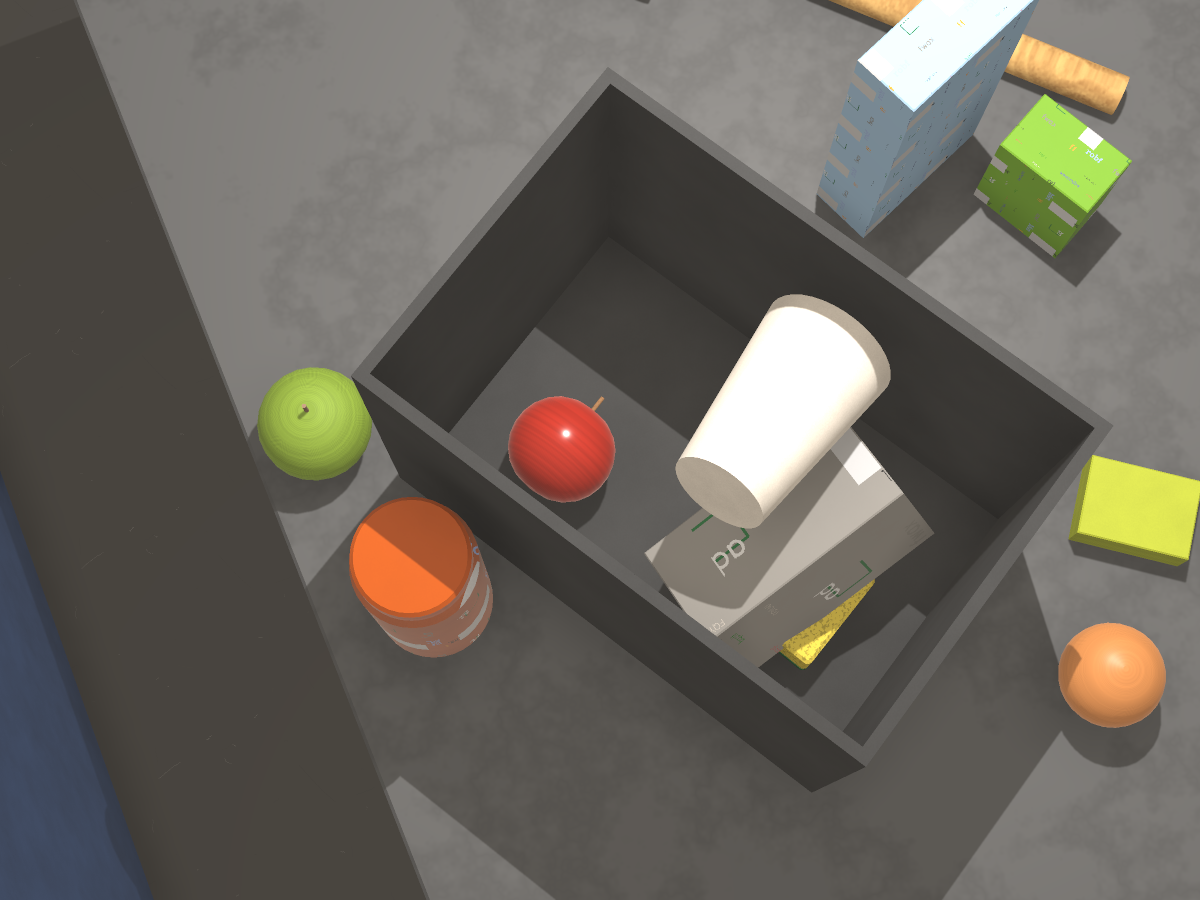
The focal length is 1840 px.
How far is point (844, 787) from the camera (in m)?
1.041
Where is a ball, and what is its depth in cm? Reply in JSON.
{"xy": [1111, 675], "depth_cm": 99.8}
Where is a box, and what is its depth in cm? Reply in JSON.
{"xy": [1050, 175], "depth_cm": 104.4}
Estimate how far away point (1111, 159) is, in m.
1.046
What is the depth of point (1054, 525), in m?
1.076
